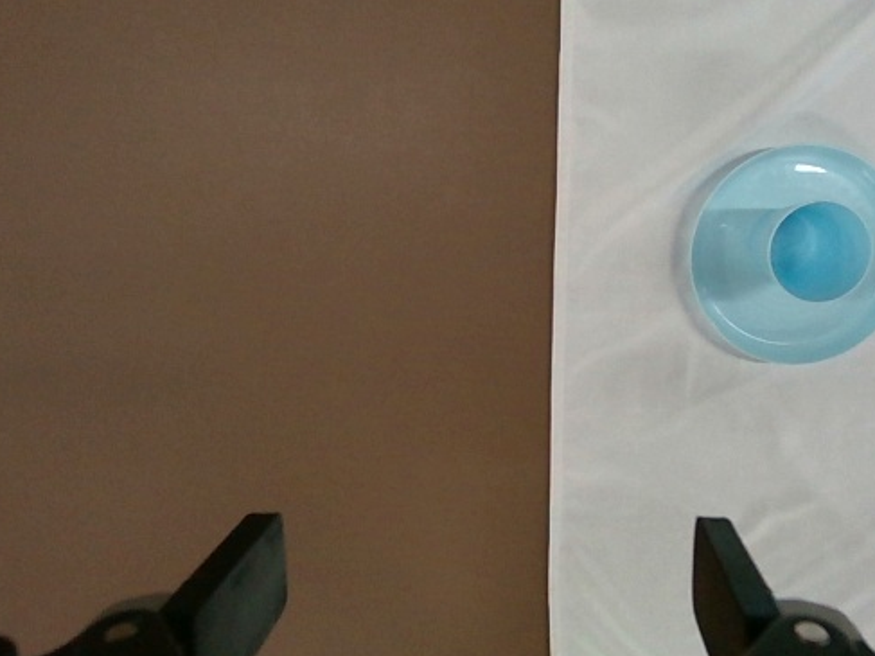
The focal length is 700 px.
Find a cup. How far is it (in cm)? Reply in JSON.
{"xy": [818, 252], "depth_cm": 58.4}
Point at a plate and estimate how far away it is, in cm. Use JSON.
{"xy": [739, 308], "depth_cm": 59.6}
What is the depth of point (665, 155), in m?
0.580
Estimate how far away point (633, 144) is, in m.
0.579
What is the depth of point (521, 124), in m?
0.578
